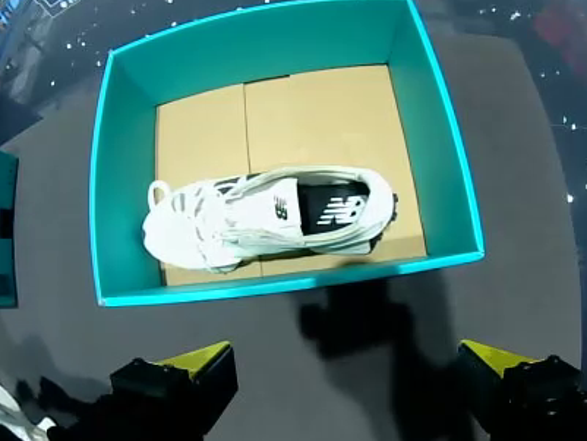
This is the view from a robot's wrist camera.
Q: I'd like the distance from the camera to the spot at (467, 302). (in centimeters) Reply in plain English.
A: That's 35.5 centimeters.
Q: How far is the spot at (305, 205) from me, looking through this camera (centimeters)? Reply in plain English.
A: The camera is 34.5 centimeters from the spot at (305, 205).
Q: Which sits closer to the camera, the spot at (123, 287) or the spot at (287, 47), in this frame? Reply in plain English.
A: The spot at (123, 287), it seems.
Q: Need depth of the spot at (496, 10) from the camera. (in centimeters) Reply in plain English.
A: 41.8 centimeters.
Q: What is the Euclidean distance between the spot at (236, 241) and the spot at (467, 302) (centimeters)? Reply in plain English.
A: 30.3 centimeters
Q: does the spot at (193, 289) exceed 13 centimeters in distance from the camera
True or false?
A: true
Q: Distance of the spot at (236, 241) from camera < 20 centimeters? True or false?
A: false
